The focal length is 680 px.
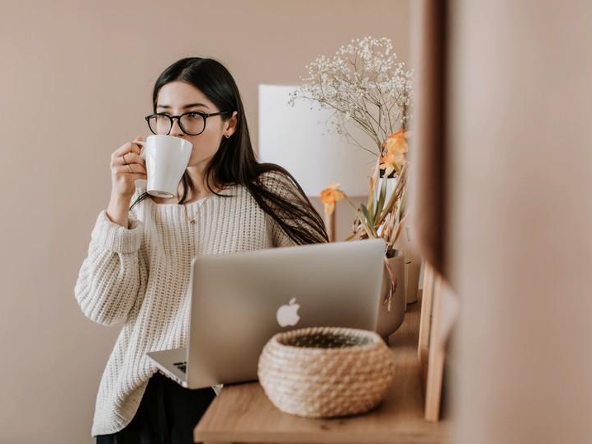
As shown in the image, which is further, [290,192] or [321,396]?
[290,192]

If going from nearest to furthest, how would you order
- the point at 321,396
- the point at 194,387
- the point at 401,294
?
the point at 321,396 < the point at 194,387 < the point at 401,294

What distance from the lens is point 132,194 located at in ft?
4.73

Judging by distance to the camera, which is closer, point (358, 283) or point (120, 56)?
point (358, 283)

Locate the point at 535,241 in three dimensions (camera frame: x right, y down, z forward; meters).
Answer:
(0.15, 0.01, 0.43)

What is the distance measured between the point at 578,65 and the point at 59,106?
2196 mm

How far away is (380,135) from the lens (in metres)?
2.11

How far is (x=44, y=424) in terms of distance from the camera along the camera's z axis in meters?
2.45

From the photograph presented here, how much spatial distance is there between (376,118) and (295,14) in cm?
58

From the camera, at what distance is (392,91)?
60.3 inches

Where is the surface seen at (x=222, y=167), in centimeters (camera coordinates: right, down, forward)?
(-19, -14, 170)

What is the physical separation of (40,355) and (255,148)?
3.54 ft

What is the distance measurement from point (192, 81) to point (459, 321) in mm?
1238

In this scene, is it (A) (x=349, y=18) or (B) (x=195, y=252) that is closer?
(B) (x=195, y=252)

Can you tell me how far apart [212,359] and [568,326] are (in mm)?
553

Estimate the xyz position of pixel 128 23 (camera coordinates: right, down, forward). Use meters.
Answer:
(-0.58, -0.69, 2.34)

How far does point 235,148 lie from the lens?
5.57ft

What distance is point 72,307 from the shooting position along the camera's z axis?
241cm

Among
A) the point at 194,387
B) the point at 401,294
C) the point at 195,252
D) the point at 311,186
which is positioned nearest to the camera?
the point at 194,387

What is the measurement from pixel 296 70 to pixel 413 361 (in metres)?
1.51

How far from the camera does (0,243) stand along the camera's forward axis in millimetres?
2388

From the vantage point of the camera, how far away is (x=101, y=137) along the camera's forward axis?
2363 millimetres

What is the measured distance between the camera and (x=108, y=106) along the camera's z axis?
92.8 inches
